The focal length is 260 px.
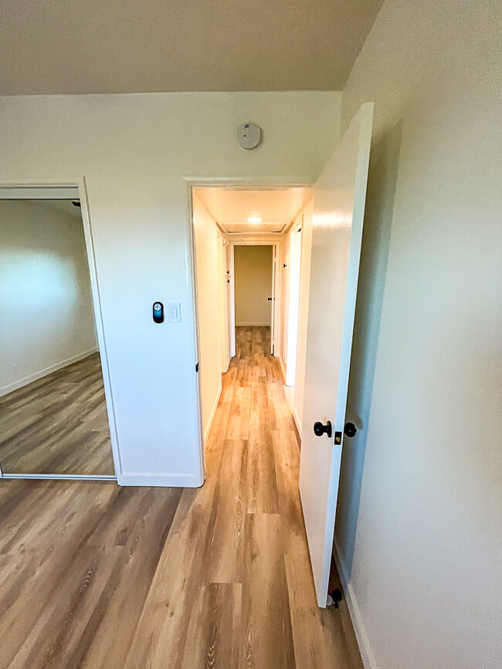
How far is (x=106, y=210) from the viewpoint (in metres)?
1.51

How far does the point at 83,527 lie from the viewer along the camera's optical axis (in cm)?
158

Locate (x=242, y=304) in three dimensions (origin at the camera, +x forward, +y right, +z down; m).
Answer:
(7.44, -0.24, -0.88)

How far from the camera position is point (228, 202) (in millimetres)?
2145

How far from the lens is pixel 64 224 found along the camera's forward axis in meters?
2.23

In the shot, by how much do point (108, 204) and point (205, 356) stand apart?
4.62 feet

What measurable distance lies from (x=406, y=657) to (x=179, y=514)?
52.1 inches

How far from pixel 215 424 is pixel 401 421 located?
7.21ft

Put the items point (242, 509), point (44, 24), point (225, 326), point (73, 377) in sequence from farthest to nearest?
point (225, 326) > point (73, 377) > point (242, 509) > point (44, 24)

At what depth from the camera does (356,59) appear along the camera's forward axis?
1.16 meters

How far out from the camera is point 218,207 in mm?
2340

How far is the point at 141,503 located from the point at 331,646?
129 cm

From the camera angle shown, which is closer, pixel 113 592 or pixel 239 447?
pixel 113 592

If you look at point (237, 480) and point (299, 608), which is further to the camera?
point (237, 480)

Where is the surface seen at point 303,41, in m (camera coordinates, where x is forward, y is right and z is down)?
(1.07, 0.22, -1.23)

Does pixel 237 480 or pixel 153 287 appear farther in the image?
pixel 237 480

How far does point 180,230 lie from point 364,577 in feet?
6.30

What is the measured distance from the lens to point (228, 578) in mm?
1311

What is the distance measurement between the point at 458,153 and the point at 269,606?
5.99 ft

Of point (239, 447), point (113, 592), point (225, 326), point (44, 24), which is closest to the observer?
point (44, 24)

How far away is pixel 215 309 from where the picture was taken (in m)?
3.12

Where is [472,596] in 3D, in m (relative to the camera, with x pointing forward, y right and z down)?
(0.52, 0.45, 0.54)

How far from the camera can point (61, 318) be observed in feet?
8.84
